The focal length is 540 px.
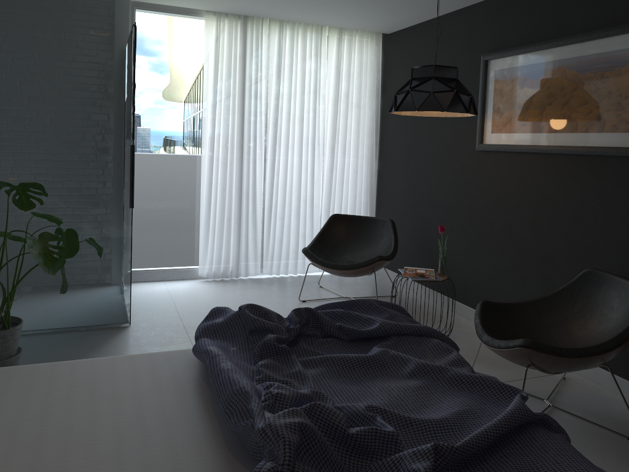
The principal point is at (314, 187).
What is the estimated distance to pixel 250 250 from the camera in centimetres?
529

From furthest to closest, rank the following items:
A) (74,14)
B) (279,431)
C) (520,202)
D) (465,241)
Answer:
(465,241) > (520,202) > (74,14) > (279,431)

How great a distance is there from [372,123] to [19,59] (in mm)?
3314

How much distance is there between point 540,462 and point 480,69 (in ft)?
10.6

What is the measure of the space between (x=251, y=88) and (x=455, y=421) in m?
4.01

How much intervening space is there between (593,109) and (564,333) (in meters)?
1.31

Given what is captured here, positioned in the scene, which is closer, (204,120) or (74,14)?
(74,14)

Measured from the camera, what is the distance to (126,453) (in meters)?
1.53

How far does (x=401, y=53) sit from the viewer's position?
208 inches

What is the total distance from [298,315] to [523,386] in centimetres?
117

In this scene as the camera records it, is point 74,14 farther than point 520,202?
No

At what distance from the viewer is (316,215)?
18.1 ft

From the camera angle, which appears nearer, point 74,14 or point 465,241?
point 74,14

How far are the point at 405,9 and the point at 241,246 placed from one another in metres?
2.63

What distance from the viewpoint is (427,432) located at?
1.55m

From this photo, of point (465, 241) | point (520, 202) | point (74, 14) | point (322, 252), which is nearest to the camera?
point (74, 14)

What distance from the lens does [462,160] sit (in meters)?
4.39

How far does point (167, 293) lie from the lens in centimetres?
466

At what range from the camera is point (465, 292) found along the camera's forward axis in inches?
171

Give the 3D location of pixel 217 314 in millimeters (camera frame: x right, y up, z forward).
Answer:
(-411, -541, 2304)

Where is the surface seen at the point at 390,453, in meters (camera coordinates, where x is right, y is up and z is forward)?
(0.20, -0.71, 1.46)

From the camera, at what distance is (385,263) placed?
4393 mm

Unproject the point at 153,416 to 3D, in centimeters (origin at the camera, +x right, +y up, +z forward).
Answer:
(-51, -73, 173)
